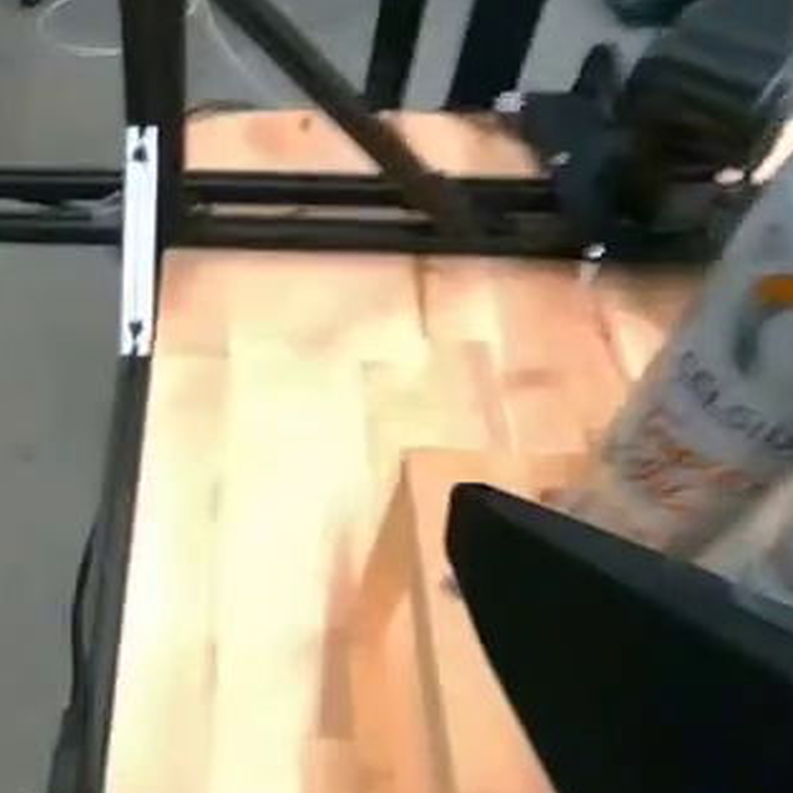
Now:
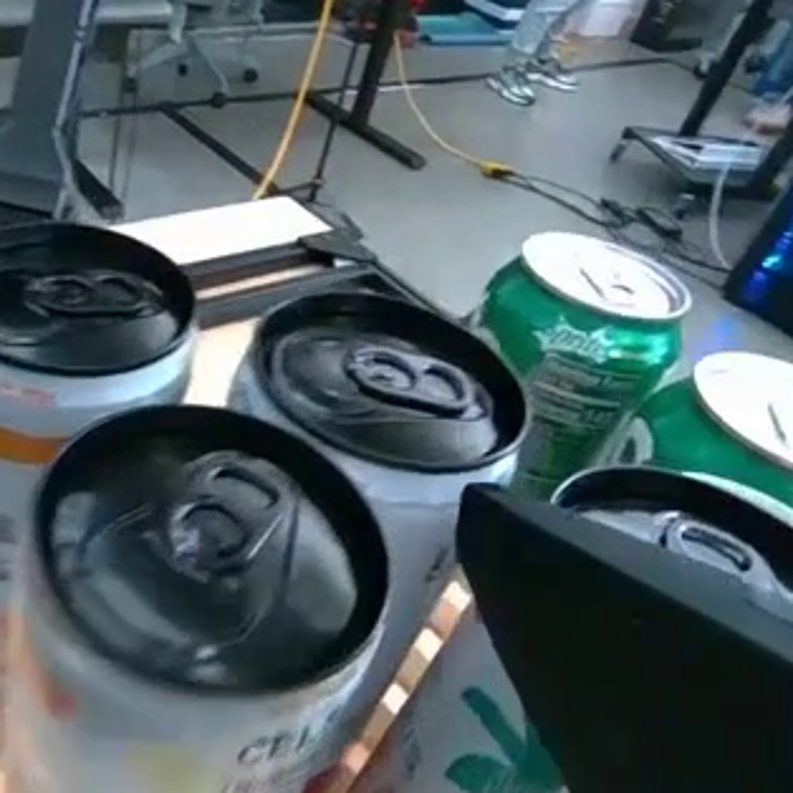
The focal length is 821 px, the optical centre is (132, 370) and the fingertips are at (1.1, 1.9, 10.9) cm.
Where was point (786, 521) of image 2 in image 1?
out of view
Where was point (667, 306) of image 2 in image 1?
out of view
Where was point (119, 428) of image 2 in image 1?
out of view
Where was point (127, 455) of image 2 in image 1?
out of view
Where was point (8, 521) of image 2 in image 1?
[784, 377]
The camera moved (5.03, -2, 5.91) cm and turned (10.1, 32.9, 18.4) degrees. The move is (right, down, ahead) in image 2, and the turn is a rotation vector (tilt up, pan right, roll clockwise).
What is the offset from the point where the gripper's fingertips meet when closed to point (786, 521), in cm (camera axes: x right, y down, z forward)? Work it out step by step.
Match in image 1: out of view, so can't triangulate
Depth ≈ 13.8 cm
Right of the camera = (x - centre x) * depth / focal length = (786 - 132) * 13.8 / 821 = 11.0 cm
Down from the camera = (y - centre y) * depth / focal length = (521 - 370) * 13.8 / 821 = 2.5 cm
Offset = (right, down, depth) - fingertips = (11.0, 2.5, 13.8) - (1.1, 1.9, 10.9) = (9.9, 0.6, 2.9) cm
Would closing now pinch that exact spot? no
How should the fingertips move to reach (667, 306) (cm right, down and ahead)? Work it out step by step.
Match in image 1: out of view, so can't triangulate
Depth ≈ 26.3 cm
Right of the camera ≈ 17.3 cm
Down from the camera ≈ -2.1 cm
Offset = (right, down, depth) - fingertips = (17.3, -2.1, 26.3) - (1.1, 1.9, 10.9) = (16.2, -4.0, 15.4) cm
Would closing now pinch that exact spot? no
